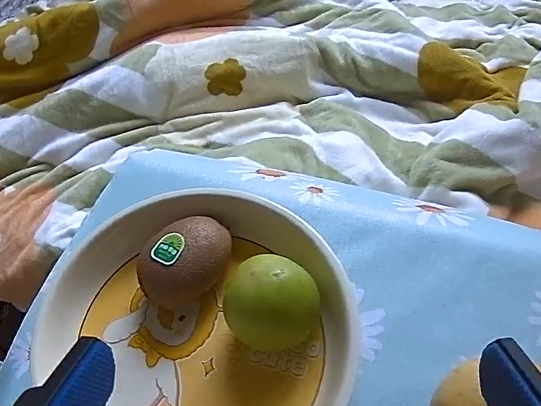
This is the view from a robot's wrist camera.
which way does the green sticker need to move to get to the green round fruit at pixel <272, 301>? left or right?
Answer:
Right
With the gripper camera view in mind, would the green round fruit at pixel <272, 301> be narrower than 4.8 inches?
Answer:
Yes
